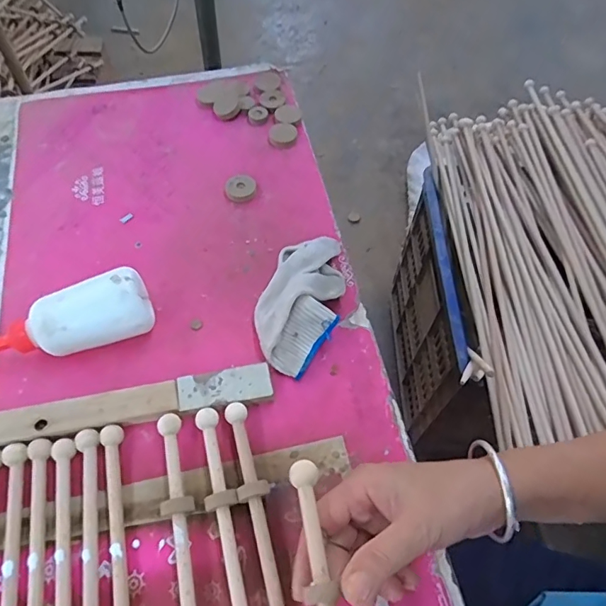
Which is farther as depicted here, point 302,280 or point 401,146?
point 401,146

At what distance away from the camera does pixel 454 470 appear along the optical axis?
12.83 inches

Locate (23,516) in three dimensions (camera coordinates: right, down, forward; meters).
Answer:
(-0.218, 0.166, 0.372)

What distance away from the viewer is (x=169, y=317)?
0.472m

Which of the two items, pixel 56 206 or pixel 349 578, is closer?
pixel 349 578

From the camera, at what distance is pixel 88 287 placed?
41.9 centimetres

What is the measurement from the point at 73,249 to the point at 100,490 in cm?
25.7

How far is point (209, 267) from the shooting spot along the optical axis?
0.504m

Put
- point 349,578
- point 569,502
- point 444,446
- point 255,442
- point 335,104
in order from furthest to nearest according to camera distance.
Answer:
point 335,104
point 444,446
point 255,442
point 569,502
point 349,578

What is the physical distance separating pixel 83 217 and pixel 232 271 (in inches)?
7.23

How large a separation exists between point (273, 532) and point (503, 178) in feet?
2.528

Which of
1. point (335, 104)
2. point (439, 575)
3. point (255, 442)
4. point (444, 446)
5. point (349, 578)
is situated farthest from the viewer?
point (335, 104)

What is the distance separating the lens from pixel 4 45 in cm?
111.7

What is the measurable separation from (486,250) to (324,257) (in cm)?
45.2

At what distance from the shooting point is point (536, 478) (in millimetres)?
315

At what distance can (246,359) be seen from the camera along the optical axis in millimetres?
449

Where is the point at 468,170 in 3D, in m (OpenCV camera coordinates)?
(0.312, -0.249, 0.901)

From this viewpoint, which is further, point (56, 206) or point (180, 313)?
point (56, 206)

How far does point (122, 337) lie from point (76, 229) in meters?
0.166

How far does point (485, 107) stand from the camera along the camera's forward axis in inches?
66.91

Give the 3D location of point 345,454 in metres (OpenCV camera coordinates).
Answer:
(0.036, 0.129, 0.405)

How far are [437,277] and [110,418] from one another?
619 millimetres

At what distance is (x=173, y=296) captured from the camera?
0.485 meters
